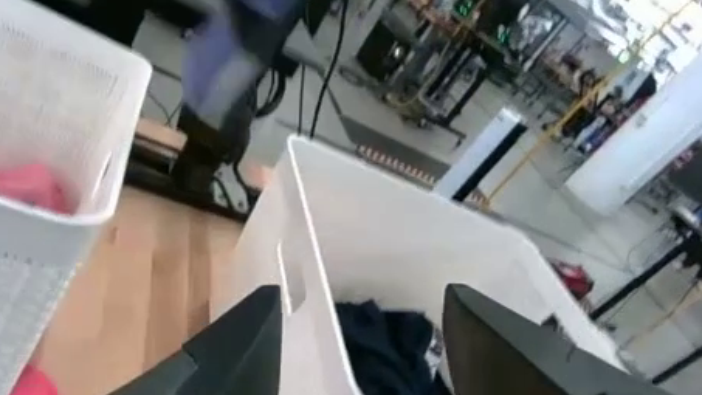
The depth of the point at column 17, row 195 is 387 millimeters.
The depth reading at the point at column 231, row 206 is 690 millimeters.
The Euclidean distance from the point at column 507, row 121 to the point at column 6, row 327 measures 2567 millimeters.
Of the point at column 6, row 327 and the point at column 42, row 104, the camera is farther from the point at column 42, row 104.
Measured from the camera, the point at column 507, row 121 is 2565 millimeters away.
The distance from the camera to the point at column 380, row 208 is 571 millimeters.
